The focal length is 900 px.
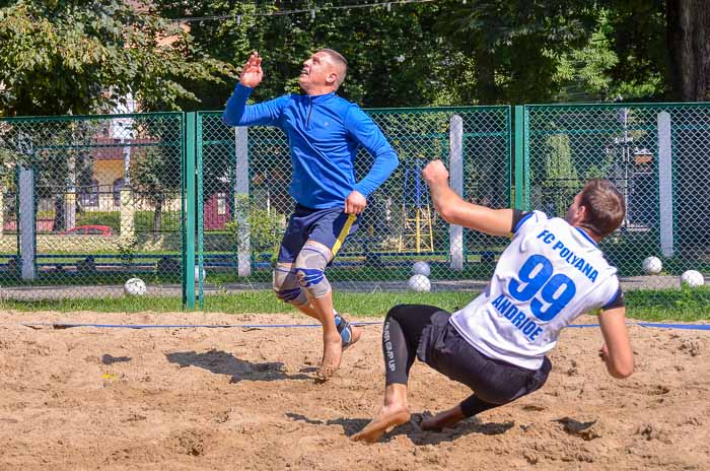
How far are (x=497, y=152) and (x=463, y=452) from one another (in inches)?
368

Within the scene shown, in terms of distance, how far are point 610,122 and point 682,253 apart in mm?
2632

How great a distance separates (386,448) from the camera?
14.9 feet

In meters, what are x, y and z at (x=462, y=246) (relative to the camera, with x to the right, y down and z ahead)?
(1.57, 0.16, 13.26)

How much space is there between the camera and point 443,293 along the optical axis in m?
11.6

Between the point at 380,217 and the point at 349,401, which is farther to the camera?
the point at 380,217

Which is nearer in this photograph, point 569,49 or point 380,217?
point 380,217

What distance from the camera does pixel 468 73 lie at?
27.0 meters

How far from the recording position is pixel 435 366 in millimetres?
4461

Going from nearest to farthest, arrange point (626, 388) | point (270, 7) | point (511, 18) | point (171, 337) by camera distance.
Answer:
point (626, 388) < point (171, 337) < point (511, 18) < point (270, 7)

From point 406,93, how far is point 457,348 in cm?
2217

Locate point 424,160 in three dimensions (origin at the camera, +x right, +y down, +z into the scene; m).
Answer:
(1.08, -1.16, 14.11)

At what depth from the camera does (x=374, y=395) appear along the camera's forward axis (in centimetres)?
598

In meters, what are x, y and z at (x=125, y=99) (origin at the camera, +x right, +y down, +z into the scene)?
(-3.43, -2.02, 13.52)

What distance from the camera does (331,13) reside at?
1006 inches

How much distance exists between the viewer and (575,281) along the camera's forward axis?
4.04m

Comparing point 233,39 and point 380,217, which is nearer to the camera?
point 380,217

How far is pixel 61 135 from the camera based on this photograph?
12.1m

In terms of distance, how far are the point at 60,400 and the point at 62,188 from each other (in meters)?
7.25

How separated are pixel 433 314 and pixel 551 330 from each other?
621 millimetres

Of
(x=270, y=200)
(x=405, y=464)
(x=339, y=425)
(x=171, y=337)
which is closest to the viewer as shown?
(x=405, y=464)

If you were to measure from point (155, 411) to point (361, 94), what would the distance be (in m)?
20.1

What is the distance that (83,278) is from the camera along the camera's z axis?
1221cm
